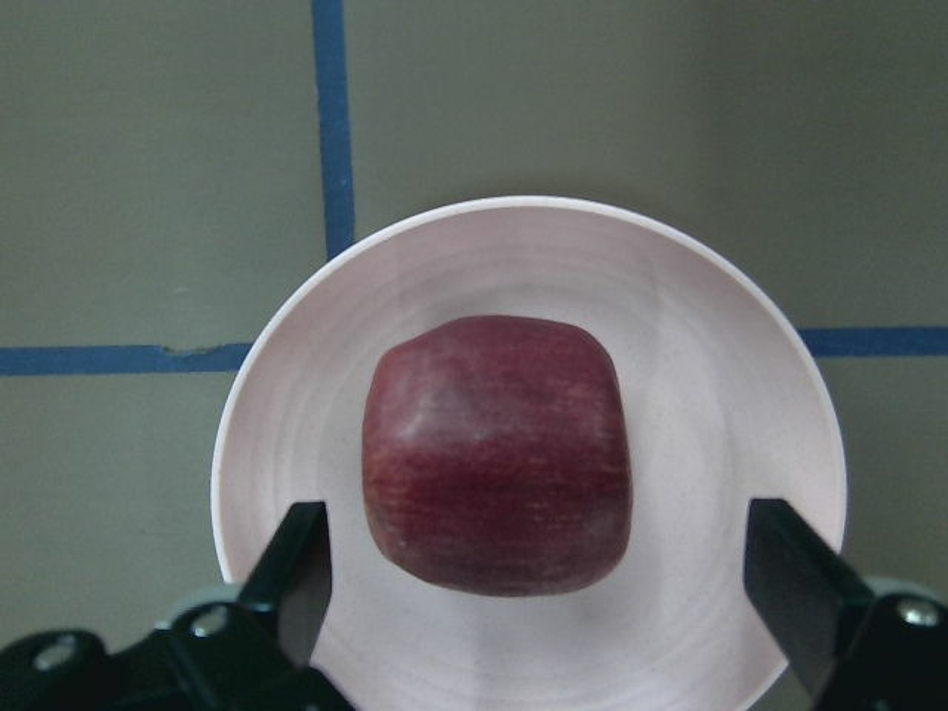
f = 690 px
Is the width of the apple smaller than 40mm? No.
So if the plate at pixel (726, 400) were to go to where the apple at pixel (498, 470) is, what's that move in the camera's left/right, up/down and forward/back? 76mm left, 11mm down, 71mm back.
